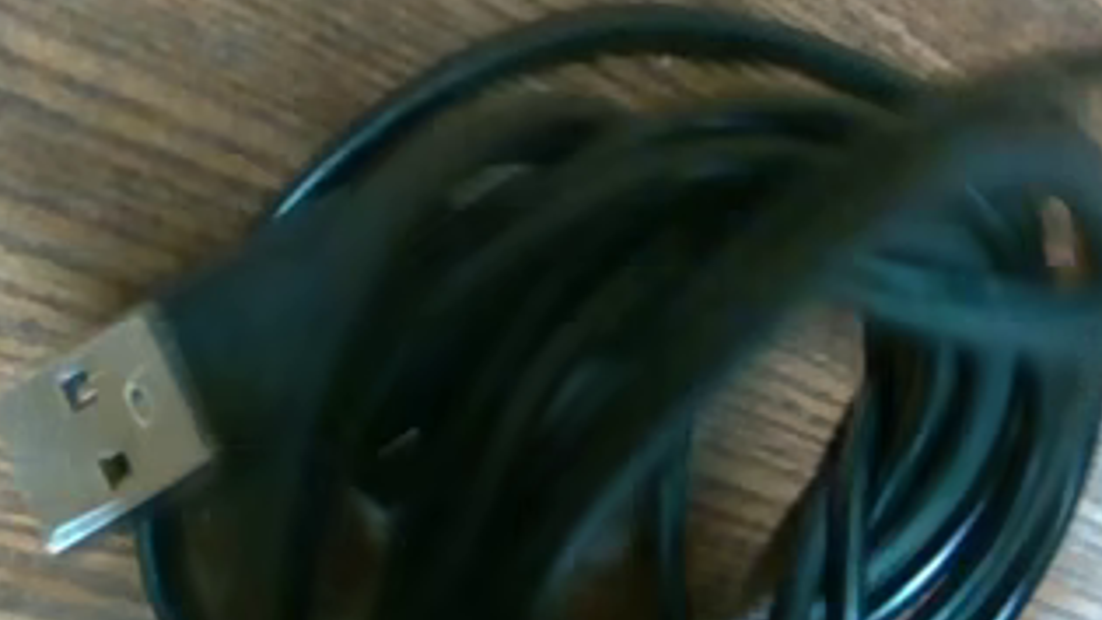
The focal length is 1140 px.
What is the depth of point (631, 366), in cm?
9.1
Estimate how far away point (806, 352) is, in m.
0.12
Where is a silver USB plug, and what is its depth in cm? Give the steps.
Location: (99, 422)
Endpoints: (14, 481), (184, 382)
Size in the image = sqrt((184 - 14)^2 + (481 - 382)^2) = 197 px
True size ≈ 1.5 cm
Depth = focal length * true size / size in the image = 1140 * 1.5 / 197 = 8.7 cm
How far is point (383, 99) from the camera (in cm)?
9.1
